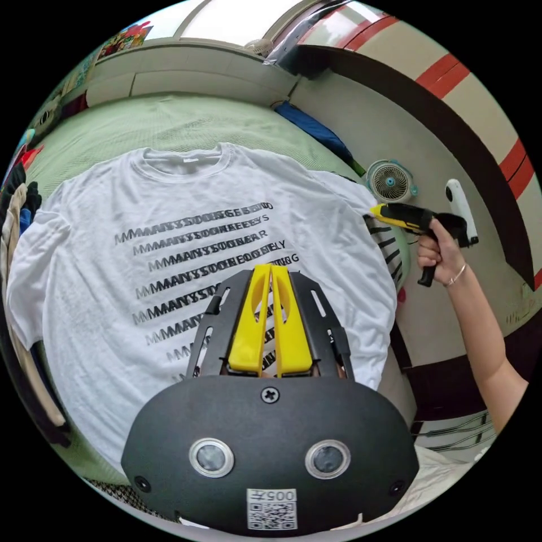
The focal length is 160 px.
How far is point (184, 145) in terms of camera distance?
279 mm

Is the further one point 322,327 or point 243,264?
point 243,264

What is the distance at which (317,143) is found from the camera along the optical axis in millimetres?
808

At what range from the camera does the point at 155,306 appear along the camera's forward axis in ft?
0.521

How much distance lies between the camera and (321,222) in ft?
0.996

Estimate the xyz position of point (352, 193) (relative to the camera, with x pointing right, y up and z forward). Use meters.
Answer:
(0.199, 0.204, 0.340)

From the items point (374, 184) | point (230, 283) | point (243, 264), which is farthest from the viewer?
point (374, 184)

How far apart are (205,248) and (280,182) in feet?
0.759

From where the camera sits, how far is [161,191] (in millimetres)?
214

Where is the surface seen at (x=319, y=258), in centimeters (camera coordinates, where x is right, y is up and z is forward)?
(8.6, 3.1, 28.3)

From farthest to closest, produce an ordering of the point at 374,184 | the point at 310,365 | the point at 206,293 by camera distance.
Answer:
1. the point at 374,184
2. the point at 206,293
3. the point at 310,365

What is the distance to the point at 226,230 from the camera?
9.41 inches

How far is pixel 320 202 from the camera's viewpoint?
31.6cm

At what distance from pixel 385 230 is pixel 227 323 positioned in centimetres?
52.3

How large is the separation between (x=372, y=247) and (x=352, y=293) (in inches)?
4.66

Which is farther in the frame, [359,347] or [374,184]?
[374,184]

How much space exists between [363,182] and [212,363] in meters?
1.153

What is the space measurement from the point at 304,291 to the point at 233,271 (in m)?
0.145

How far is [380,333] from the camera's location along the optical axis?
0.267 m

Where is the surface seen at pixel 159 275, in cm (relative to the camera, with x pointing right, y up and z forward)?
(-14.7, 0.0, 17.3)

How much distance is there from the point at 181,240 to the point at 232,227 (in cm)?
8.4

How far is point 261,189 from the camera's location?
30.3 centimetres

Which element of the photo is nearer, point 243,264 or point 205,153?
point 243,264
